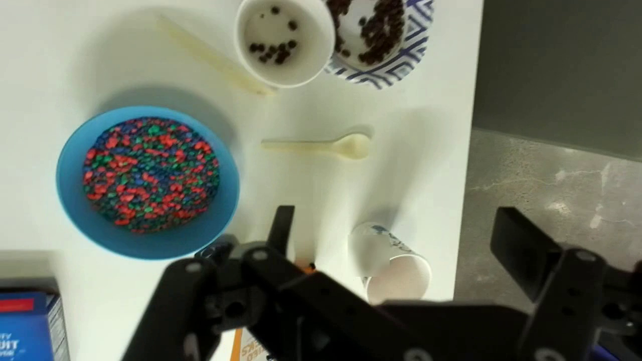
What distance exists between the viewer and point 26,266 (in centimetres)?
44.7

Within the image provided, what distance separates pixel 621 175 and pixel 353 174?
1716mm

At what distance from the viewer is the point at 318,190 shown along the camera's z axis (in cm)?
50.6

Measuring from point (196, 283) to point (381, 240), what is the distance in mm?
404

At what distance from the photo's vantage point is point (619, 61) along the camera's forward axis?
0.553 m

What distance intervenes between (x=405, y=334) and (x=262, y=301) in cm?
5.5

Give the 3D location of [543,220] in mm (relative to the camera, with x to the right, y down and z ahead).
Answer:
(978, 173, 1635)

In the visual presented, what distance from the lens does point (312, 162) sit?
48.9cm

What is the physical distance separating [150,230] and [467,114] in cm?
44.4

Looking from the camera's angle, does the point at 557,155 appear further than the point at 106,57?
Yes

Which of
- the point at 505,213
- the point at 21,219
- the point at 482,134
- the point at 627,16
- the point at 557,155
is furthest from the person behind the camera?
the point at 557,155

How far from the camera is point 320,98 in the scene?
1.513ft

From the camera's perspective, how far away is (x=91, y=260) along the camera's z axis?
0.464 m

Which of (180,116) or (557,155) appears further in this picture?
(557,155)

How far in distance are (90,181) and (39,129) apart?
0.081 m

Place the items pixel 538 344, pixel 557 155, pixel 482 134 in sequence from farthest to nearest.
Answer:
pixel 557 155 → pixel 482 134 → pixel 538 344

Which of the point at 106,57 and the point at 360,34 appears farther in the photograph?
the point at 360,34

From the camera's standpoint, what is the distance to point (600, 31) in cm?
56.6

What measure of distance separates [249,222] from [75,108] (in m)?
0.237

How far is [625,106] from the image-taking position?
0.553 metres

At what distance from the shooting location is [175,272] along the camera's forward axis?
10.5 centimetres

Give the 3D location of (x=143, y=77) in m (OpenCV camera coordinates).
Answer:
(-0.198, -0.115, 0.405)

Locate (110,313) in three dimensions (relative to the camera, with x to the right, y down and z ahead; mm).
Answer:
(-287, 177, 497)
